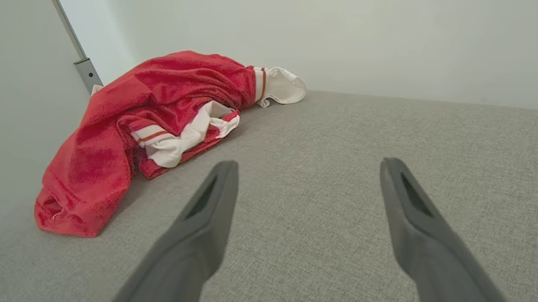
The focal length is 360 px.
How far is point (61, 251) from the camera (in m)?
0.311
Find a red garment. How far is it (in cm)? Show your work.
Position in the image: (158, 95)
Edge pixels: (35, 215), (223, 57)
Span in pixels = √((223 - 35)² + (215 - 57)²) = 246 px
Real span ≈ 26.8 cm
Distance = focal length × real span / span in pixels = 360 × 26.8 / 246 = 39.2 cm
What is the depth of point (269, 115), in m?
0.462
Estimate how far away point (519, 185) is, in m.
0.258
